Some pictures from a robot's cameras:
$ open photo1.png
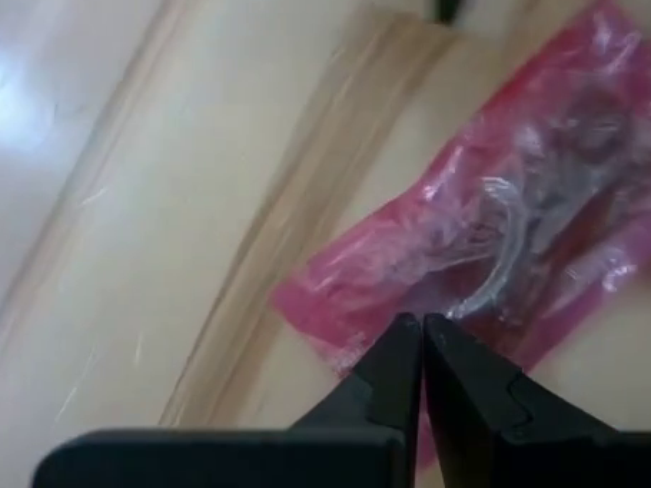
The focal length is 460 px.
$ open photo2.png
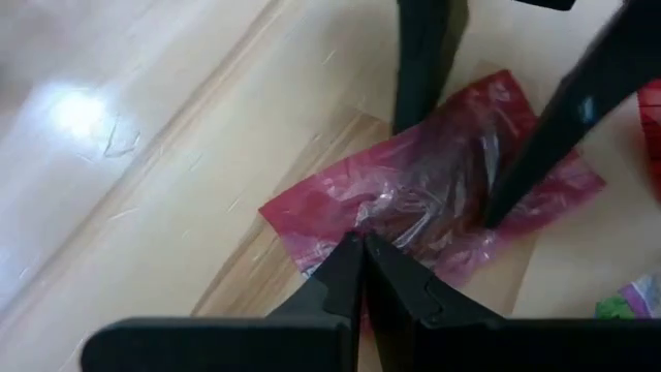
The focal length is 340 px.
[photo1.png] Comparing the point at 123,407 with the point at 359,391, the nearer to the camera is the point at 359,391.
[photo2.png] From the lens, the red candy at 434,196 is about 11.5 cm away.
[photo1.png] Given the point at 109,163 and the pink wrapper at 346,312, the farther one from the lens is the point at 109,163.
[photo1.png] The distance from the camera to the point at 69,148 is 14.3 cm.
